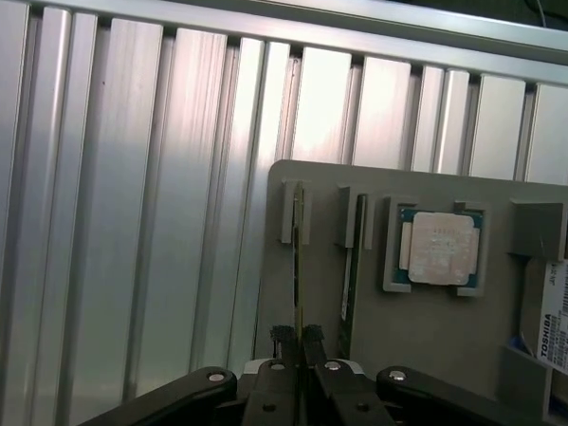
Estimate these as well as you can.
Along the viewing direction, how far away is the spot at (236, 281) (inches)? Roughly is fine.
9 inches
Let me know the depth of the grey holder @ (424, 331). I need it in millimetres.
237 millimetres
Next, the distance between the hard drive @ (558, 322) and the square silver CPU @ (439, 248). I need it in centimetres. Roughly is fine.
7 centimetres
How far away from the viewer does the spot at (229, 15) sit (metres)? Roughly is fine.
0.24 metres
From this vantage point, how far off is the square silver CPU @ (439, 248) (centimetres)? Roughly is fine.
22 centimetres
